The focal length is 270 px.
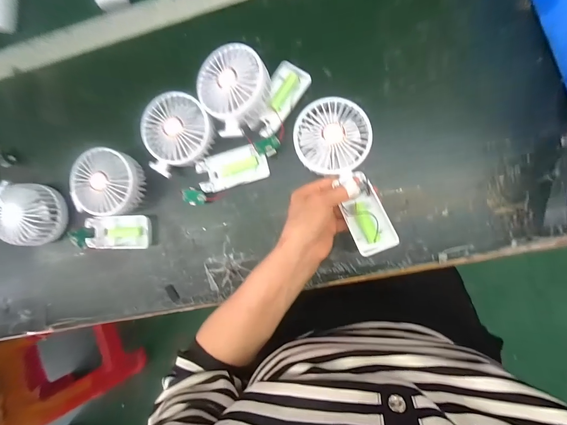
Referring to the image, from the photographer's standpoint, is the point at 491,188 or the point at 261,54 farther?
the point at 261,54

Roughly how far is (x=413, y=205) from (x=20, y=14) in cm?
67.3

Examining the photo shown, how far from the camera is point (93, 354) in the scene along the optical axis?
1315mm

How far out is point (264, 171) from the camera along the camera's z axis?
35.3 centimetres

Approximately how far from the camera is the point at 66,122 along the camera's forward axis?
0.45 metres

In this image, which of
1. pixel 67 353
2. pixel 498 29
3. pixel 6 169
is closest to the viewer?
pixel 498 29

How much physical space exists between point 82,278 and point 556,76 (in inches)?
26.09

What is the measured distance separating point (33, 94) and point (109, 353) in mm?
1029

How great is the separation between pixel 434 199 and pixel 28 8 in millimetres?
697

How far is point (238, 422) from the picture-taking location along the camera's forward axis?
0.20 m

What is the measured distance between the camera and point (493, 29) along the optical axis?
1.067 feet

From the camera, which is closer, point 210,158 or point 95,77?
point 210,158

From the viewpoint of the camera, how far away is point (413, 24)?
0.34m

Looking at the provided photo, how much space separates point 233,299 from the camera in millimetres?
319

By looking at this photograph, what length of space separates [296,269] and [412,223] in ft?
0.54

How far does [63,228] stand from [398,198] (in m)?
0.47

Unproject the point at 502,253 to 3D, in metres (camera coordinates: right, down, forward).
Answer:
(0.259, 0.048, 0.324)

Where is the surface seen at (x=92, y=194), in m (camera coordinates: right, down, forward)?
(-0.247, -0.023, 0.353)

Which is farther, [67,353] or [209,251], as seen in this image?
[67,353]

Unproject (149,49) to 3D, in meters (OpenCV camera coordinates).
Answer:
(-0.226, -0.274, 0.460)

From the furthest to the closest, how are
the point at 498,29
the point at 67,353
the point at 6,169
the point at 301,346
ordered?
the point at 67,353 > the point at 6,169 > the point at 498,29 > the point at 301,346

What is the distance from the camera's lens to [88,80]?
1.464 feet

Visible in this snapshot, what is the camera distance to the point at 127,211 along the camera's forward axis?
362 millimetres
